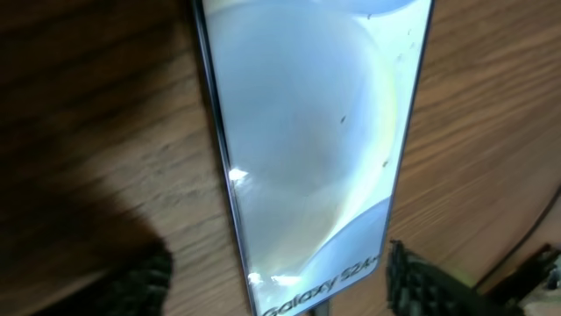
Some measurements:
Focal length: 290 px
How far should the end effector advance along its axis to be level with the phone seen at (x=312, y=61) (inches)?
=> 0.5 inches
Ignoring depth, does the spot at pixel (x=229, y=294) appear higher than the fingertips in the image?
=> no
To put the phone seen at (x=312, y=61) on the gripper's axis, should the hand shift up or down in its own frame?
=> up
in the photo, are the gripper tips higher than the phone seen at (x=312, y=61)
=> no
